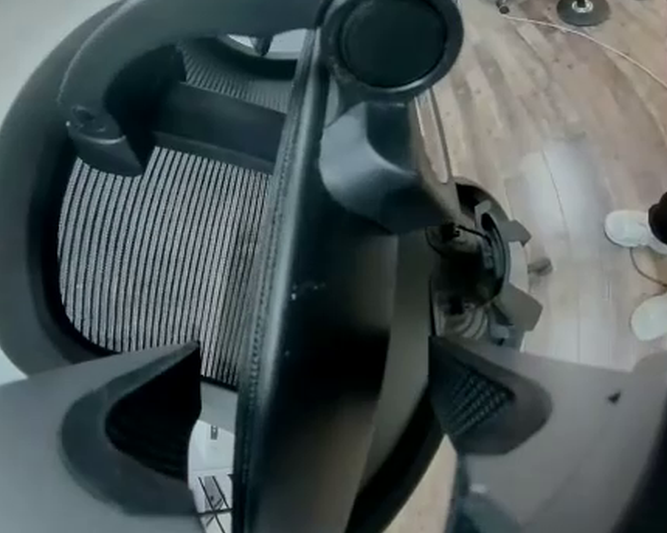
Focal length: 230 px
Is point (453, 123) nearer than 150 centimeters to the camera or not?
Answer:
Yes
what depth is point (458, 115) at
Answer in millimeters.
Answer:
979 millimeters
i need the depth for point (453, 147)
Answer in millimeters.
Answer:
999 millimeters
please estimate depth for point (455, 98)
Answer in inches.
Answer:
39.1 inches
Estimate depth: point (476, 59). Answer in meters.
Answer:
0.872 meters
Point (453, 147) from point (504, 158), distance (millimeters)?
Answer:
271 millimeters
